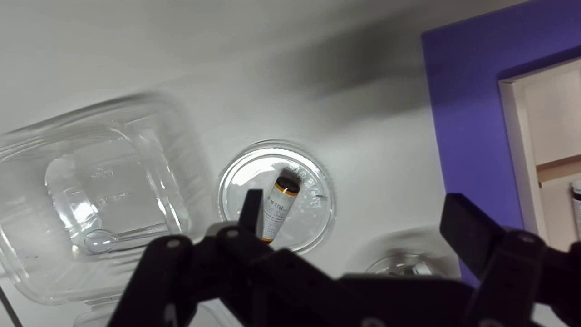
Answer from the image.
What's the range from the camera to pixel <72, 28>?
30.8 cm
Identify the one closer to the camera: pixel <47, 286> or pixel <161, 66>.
pixel <161, 66>
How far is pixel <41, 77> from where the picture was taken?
32.3 cm
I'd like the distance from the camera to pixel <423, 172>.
30.6 cm
